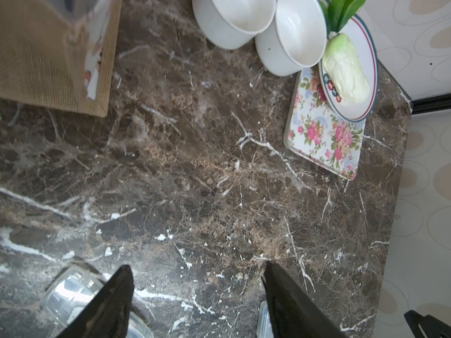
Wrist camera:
How far away from the fingertips is the marble? (Unit: millimetres) A rough figure will do. 190 millimetres away.
